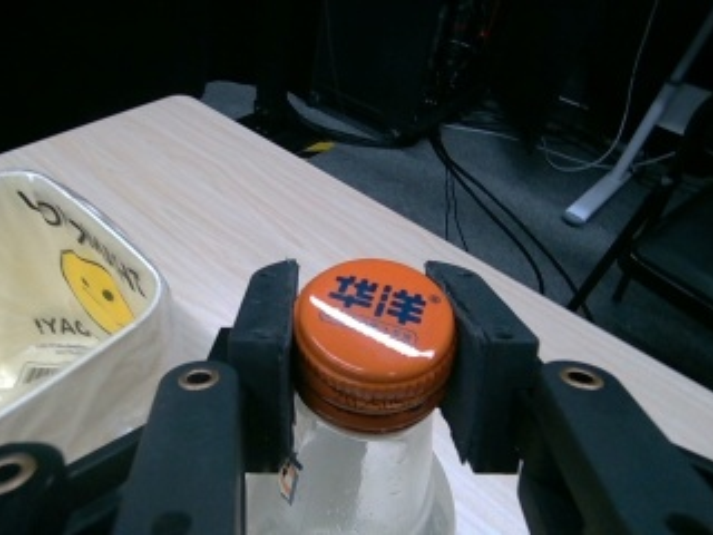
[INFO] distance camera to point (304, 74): 71.4 in
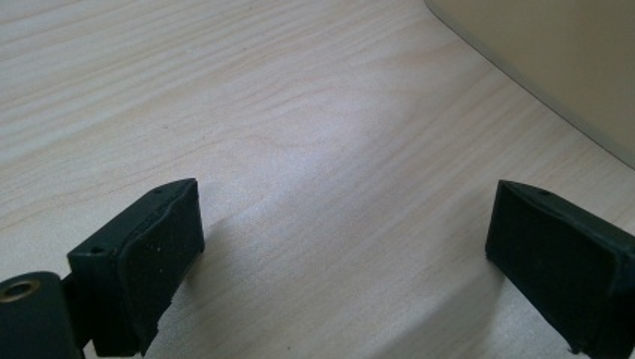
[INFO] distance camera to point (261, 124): 4.8 in
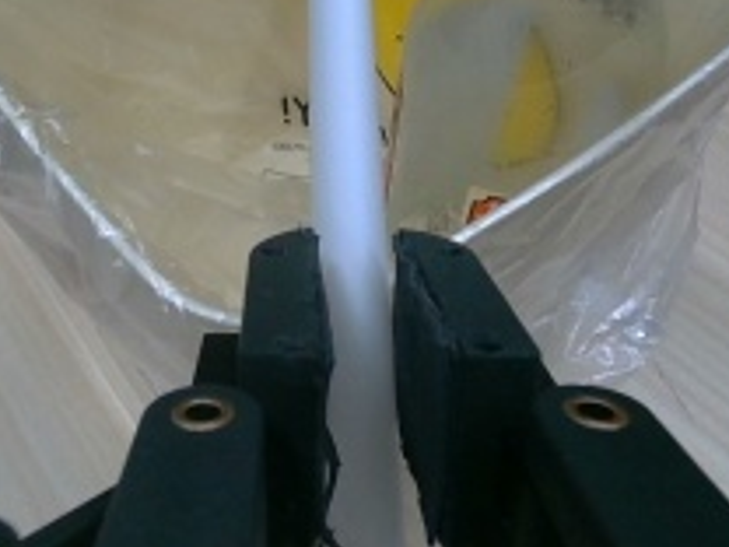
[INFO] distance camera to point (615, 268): 7.9 in
